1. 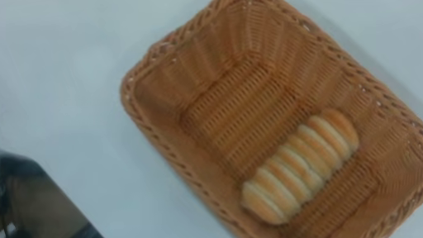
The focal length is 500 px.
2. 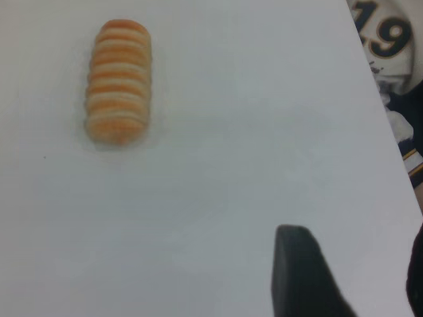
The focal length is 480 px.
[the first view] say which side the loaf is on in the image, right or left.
Right.
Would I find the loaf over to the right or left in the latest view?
Left.
